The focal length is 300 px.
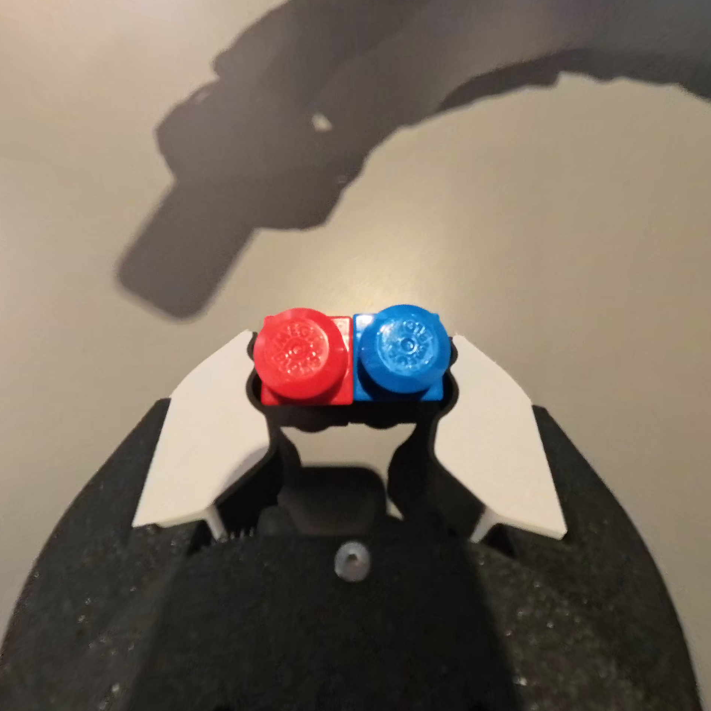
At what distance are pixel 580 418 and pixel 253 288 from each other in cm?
16.7

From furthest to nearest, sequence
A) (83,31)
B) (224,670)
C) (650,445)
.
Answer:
(83,31)
(650,445)
(224,670)

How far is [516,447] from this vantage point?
0.247 feet

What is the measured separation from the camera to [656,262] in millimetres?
151

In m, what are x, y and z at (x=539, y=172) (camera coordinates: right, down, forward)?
(0.096, -0.097, 0.158)

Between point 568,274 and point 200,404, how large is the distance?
172 millimetres

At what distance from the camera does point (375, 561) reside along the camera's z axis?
0.163ft

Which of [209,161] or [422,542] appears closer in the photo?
[422,542]

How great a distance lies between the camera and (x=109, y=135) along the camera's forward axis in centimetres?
15.9

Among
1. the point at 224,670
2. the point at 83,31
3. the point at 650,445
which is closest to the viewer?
the point at 224,670

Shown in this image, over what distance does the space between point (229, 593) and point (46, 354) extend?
0.536 ft

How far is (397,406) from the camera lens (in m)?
0.140

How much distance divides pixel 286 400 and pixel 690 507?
0.183 meters

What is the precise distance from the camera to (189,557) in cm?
5.3

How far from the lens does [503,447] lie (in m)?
0.075

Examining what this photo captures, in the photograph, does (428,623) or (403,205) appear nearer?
(428,623)

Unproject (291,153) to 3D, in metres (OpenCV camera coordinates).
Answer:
(-0.034, -0.107, 0.159)

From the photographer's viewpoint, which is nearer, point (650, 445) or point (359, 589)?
point (359, 589)

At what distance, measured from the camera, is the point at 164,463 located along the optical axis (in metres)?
0.069

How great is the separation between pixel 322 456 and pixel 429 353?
0.078 meters

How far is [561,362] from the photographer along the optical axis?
143mm

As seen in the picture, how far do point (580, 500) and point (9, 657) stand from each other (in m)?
0.099

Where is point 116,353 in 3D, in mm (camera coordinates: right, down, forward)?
(-114, -1, 142)
